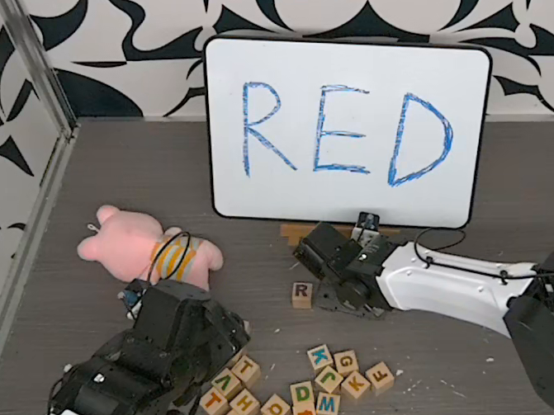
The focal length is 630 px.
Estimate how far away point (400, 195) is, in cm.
98.5
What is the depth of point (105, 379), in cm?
56.0
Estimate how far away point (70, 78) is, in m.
1.19
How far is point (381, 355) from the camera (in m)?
0.93
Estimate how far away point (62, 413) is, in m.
0.53
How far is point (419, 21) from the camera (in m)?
1.11
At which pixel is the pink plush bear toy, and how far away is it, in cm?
(126, 240), 95.7 cm
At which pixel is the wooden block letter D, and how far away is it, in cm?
(303, 394), 86.2 cm
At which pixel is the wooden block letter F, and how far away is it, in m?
(380, 375), 0.878 m
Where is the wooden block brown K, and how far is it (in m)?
(356, 384), 0.872 m
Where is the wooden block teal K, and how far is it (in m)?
(319, 356), 0.898 m
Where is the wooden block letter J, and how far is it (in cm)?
(328, 379), 87.7 cm
